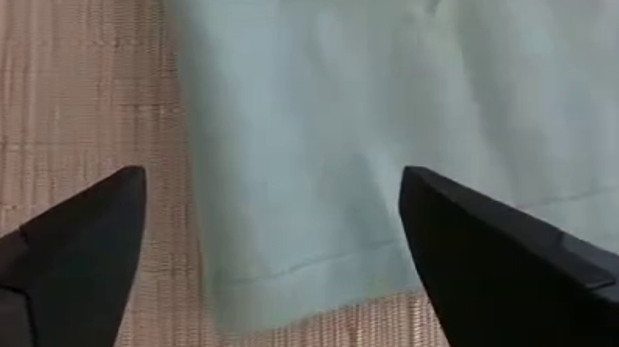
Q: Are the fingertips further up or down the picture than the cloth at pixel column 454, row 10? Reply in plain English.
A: The fingertips are further down in the picture.
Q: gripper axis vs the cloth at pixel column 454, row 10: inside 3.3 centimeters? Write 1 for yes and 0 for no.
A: 0
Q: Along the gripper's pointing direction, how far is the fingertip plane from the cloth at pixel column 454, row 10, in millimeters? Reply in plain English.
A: In the pointing direction, the distance still to close between the jaws and the cloth at pixel column 454, row 10 is 89 millimeters.
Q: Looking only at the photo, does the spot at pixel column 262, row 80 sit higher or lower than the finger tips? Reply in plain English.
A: The spot at pixel column 262, row 80 is higher in the photo.
